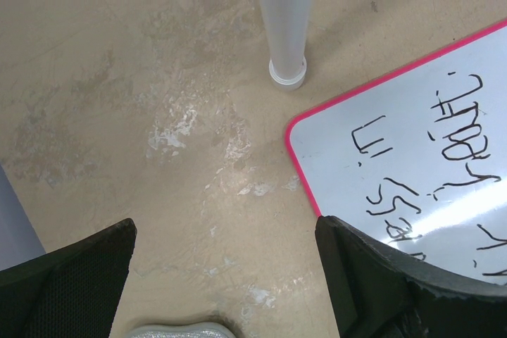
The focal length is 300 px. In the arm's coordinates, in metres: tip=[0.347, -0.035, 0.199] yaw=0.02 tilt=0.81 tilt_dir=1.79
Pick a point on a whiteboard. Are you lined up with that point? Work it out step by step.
Whiteboard: pixel (415, 153)
Going straight down, the gripper lands at: (272, 186)
Error right in the picture ≈ 0.143 m
Error up in the picture ≈ 0.037 m
Picture right, in the arm's axes = (cos(yaw), sin(yaw)) = (cos(0.02), sin(0.02)) = (1.000, 0.020)
Picture up, in the arm's axes = (-sin(yaw), cos(yaw)) = (-0.020, 1.000)
Move = error right × picture right + error up × picture up = 0.143 × (1.000, 0.020) + 0.037 × (-0.020, 1.000) = (0.142, 0.040) m
Goal = tip + move = (0.347, -0.035) + (0.142, 0.040) = (0.489, 0.005) m
Distance to move = √(0.142² + 0.040²) = 0.148 m
Lined up (within 0.02 m)? 0.148 ≥ 0.02, so no
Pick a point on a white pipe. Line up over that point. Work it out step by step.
White pipe: pixel (282, 14)
Going straight down, the gripper lands at: (272, 186)
Error right in the picture ≈ 0.023 m
Error up in the picture ≈ 0.101 m
Picture right, in the arm's axes = (cos(yaw), sin(yaw)) = (cos(0.02), sin(0.02)) = (1.000, 0.020)
Picture up, in the arm's axes = (-sin(yaw), cos(yaw)) = (-0.020, 1.000)
Move = error right × picture right + error up × picture up = 0.023 × (1.000, 0.020) + 0.101 × (-0.020, 1.000) = (0.021, 0.101) m
Goal = tip + move = (0.347, -0.035) + (0.021, 0.101) = (0.368, 0.066) m
Distance to move = √(0.021² + 0.101²) = 0.103 m
Lined up before moving (within 0.02 m)? 0.103 ≥ 0.02, so no
